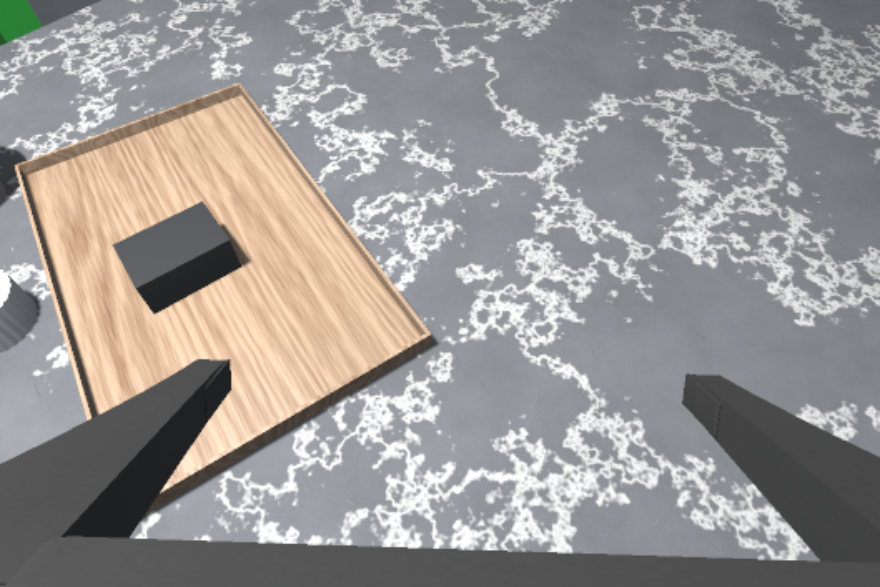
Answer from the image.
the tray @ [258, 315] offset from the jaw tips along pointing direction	9.3 inches
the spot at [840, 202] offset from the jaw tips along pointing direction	12.2 inches
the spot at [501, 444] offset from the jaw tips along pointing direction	6.7 inches
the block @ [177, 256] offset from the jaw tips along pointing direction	9.3 inches
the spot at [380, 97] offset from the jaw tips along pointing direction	16.5 inches
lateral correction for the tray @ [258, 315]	left
